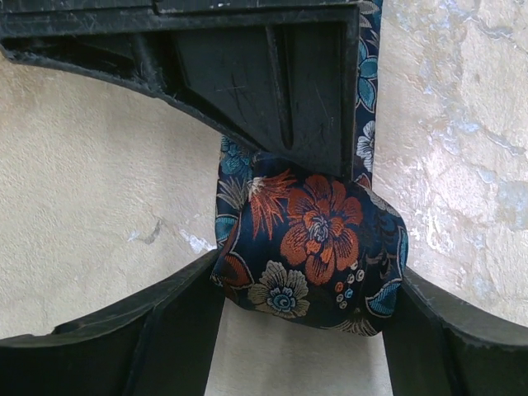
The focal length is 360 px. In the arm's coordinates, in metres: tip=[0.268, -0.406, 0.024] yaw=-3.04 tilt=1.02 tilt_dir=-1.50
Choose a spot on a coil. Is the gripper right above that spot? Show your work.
Coil: at (314, 243)
Going straight down, the gripper lands at: (300, 258)
Error right in the image ≈ 0.003 m
Error up in the image ≈ 0.004 m
Image right, in the arm's axes = (cos(yaw), sin(yaw)) = (cos(-3.04), sin(-3.04)) = (-0.995, -0.101)
Image up, in the arm's axes = (-sin(yaw), cos(yaw)) = (0.101, -0.995)
Move = error right × image right + error up × image up = 0.003 × (-0.995, -0.101) + 0.004 × (0.101, -0.995) = (-0.003, -0.004) m
New position = tip + move = (0.268, -0.406) + (-0.003, -0.004) = (0.265, -0.410) m
Distance to move = √((-0.003)² + (-0.004)²) = 0.005 m
Lined up (within 0.02 m)? 0.005 < 0.02, so yes
